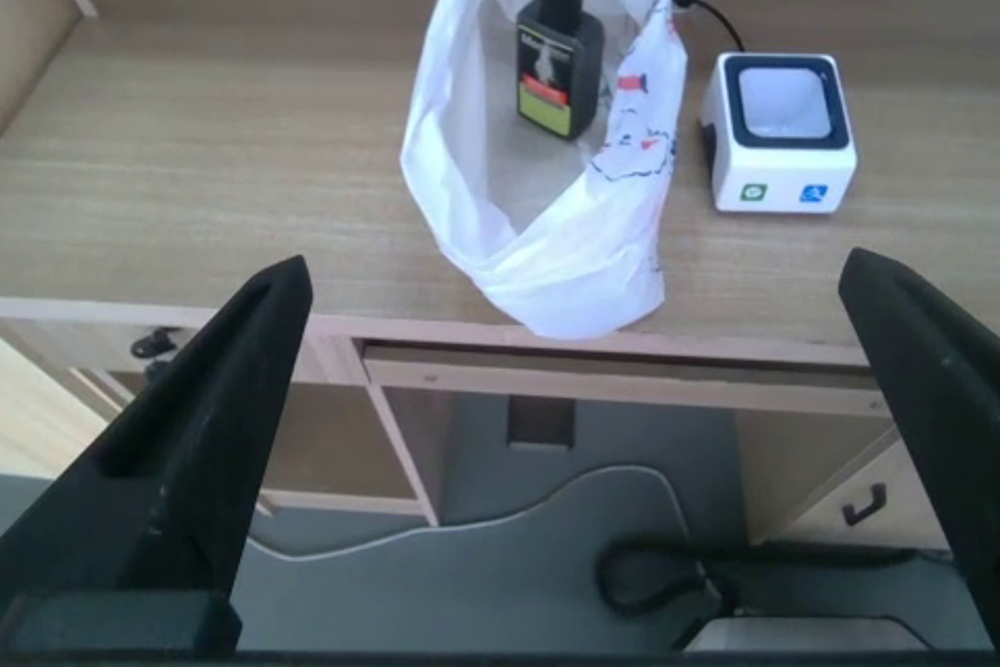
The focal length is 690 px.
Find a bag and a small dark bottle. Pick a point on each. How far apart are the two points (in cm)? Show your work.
Bag: pixel (535, 243), depth ≈ 39.1 cm
Small dark bottle: pixel (562, 34), depth ≈ 49.6 cm
Gap in the image plane ≈ 16.4 cm
Depth gap = 49.6 - 39.1 = 10.5 cm
Total distance = √(gap in the image plane² + depth gap²) = √(16.4² + 10.5²) = 19.5 cm
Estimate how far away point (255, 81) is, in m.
0.62
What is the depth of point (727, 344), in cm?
47.8
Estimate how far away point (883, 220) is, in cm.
52.8
